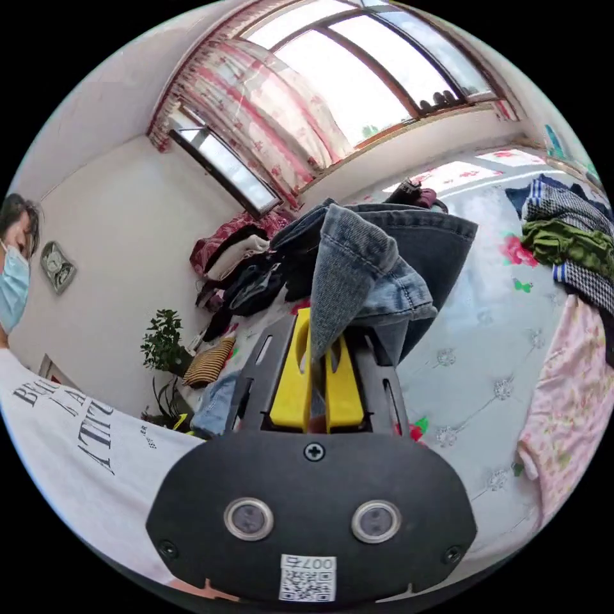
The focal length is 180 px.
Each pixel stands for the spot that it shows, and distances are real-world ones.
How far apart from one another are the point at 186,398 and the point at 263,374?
3.530 feet

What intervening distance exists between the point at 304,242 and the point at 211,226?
1.480 m

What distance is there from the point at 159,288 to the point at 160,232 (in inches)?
20.48

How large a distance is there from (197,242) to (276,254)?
1.202m

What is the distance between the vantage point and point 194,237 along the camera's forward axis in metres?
1.429

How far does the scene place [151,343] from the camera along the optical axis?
2.850 feet

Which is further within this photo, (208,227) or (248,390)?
(208,227)

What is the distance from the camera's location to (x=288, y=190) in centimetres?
160.2

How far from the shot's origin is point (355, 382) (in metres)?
0.071

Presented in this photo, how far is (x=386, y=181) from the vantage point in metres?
1.137

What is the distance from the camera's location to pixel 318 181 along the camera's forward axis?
143.3 cm

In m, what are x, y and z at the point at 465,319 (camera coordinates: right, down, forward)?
(0.290, 0.012, 0.254)

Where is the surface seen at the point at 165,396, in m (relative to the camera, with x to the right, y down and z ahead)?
(-1.065, 0.622, 1.013)

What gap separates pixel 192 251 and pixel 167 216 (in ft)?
1.420

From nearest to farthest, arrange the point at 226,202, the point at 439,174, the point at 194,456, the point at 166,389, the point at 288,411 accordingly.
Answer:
the point at 194,456, the point at 288,411, the point at 439,174, the point at 166,389, the point at 226,202

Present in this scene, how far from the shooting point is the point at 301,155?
4.429 feet

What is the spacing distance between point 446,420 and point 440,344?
0.132 m

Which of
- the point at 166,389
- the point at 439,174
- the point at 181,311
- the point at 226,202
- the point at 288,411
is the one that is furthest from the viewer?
the point at 226,202

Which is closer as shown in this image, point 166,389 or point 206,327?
point 166,389

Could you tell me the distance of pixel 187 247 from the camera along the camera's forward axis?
1373mm

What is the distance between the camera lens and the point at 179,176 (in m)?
1.241

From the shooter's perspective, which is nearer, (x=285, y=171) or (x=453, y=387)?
(x=453, y=387)

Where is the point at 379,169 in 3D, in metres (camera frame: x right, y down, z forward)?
(0.617, -1.223, 1.178)
